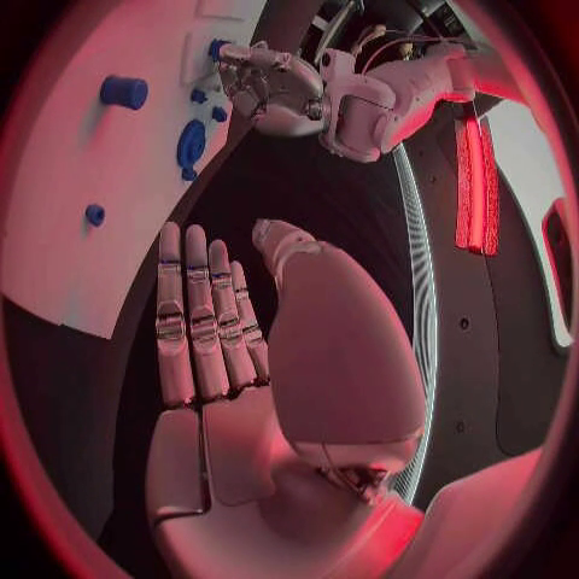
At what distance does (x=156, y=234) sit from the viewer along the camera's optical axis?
207mm

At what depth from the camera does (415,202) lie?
155.1 cm

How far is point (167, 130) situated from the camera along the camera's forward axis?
0.417 ft

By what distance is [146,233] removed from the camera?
7.03 inches

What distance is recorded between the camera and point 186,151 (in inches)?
6.88

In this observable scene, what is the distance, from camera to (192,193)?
0.293 meters

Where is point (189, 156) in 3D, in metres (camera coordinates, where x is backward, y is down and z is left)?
(-0.186, -0.158, 0.141)

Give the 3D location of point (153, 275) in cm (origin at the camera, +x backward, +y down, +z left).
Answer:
(-25.1, -2.1, 25.1)

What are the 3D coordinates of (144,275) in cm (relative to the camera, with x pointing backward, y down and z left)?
(-21.6, -1.9, 24.1)

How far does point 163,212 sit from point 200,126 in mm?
121

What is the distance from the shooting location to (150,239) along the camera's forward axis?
0.194 metres

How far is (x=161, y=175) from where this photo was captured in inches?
6.26

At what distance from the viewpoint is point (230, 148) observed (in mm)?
387
